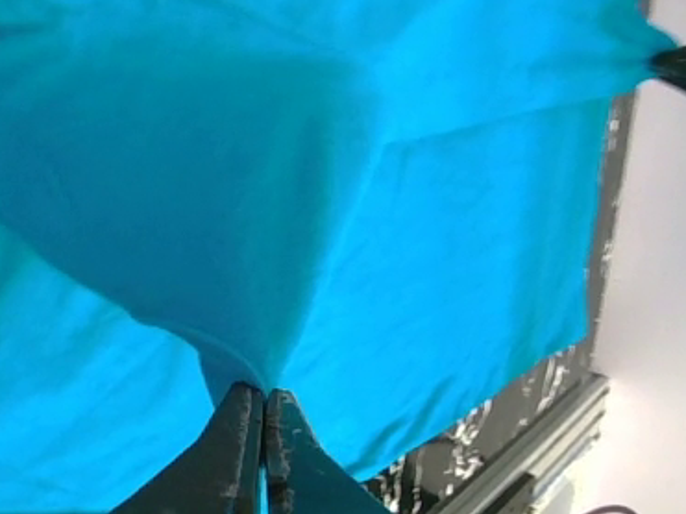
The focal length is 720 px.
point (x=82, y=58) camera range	20.8 centimetres
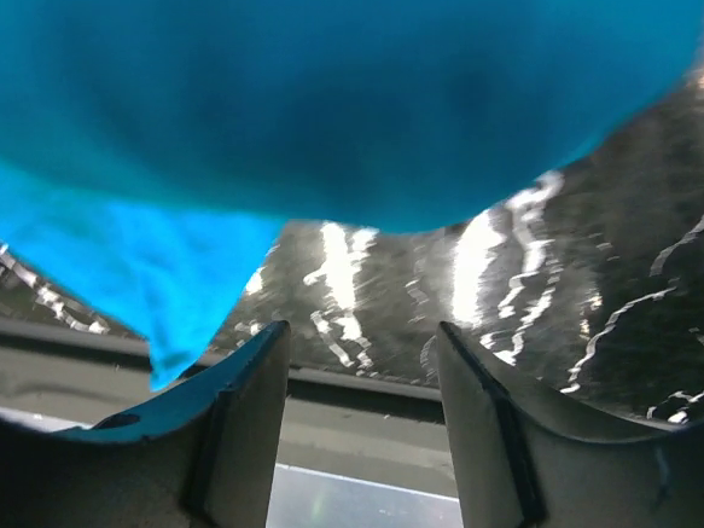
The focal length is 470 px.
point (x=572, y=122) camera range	11.0 centimetres
